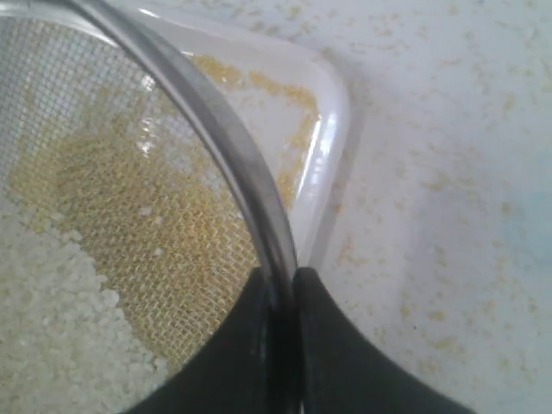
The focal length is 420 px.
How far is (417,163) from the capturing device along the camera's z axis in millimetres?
197

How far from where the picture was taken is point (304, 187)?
0.675 ft

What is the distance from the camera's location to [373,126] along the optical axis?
0.197 metres

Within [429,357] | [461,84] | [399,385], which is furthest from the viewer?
[429,357]

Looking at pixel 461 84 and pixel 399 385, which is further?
pixel 461 84

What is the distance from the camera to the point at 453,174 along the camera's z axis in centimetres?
19.5

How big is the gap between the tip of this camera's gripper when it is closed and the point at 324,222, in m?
0.091

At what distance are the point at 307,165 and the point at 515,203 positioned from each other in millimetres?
94

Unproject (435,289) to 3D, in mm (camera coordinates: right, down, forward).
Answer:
(76, 48, 204)

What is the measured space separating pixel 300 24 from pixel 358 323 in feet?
0.483

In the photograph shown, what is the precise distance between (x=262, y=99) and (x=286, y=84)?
0.014 m

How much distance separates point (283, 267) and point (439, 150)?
0.124m

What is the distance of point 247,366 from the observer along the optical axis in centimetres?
7.2

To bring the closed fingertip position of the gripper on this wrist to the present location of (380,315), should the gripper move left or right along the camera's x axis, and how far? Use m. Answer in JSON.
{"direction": "right", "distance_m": 0.051}

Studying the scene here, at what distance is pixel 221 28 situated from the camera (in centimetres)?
20.2

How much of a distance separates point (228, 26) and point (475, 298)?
0.173 m

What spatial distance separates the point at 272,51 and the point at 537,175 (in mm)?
131

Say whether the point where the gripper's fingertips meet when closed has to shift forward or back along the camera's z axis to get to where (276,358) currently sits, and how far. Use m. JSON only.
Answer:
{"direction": "back", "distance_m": 0.024}

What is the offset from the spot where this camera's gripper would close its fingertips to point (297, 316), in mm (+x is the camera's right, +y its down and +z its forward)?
(3, -6, -28)

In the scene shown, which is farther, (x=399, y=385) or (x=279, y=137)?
(x=279, y=137)

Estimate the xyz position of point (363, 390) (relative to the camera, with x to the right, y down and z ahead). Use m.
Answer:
(0.013, 0.030, 0.063)

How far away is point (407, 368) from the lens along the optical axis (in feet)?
0.699

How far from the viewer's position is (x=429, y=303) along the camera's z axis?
0.206m

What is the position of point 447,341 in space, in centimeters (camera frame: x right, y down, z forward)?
(8.3, 7.3, 20.7)

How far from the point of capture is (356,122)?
197 mm

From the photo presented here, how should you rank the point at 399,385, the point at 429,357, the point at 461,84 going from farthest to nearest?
the point at 429,357 > the point at 461,84 > the point at 399,385
